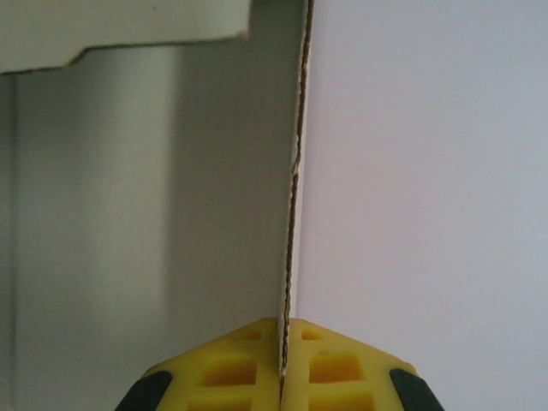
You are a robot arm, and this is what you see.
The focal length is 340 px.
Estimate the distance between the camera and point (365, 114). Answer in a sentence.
It's 21 inches away.
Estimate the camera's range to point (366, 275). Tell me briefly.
Maybe 22 inches.
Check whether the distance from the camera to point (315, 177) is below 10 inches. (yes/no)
no
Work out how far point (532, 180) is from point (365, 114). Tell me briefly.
Straight line: 10 inches.
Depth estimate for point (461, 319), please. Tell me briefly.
About 21 inches.
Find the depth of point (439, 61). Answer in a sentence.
It's roughly 20 inches from the lens.
